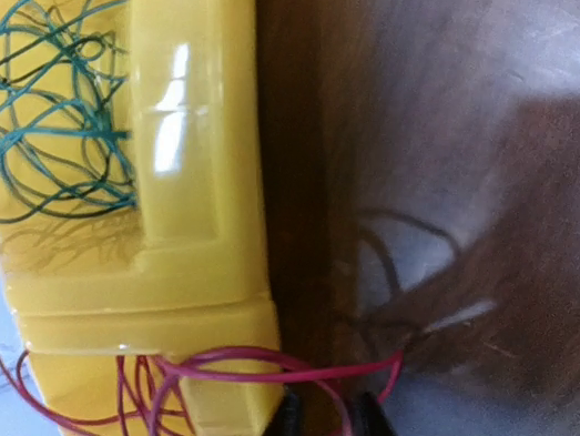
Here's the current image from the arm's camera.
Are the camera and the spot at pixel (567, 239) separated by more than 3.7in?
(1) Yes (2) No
2

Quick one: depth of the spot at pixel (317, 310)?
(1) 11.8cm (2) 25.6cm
1

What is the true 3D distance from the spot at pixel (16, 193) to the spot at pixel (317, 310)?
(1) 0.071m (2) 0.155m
2

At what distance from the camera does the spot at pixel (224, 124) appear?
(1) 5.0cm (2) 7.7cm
2

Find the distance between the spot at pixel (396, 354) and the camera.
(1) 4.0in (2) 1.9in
1

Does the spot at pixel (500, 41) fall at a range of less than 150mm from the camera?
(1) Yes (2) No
1

